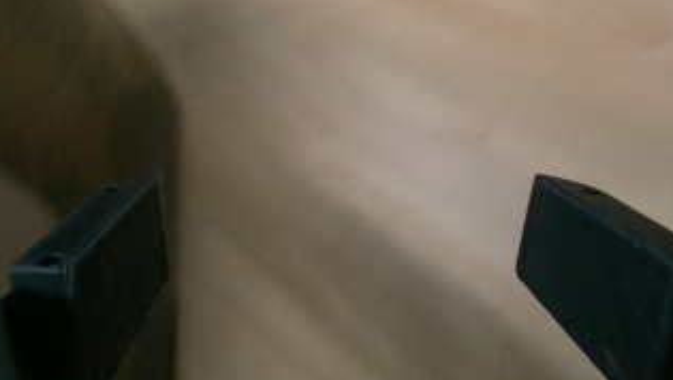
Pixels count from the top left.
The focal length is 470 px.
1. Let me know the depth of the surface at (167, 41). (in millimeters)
About 245 mm.
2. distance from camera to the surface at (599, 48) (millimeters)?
About 175 mm.
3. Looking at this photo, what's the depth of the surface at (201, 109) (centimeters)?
About 21.6 cm.
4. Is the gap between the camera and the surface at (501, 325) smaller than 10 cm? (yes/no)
No.
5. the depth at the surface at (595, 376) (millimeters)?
About 134 mm.
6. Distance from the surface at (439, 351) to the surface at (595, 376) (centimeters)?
About 4.1 cm.
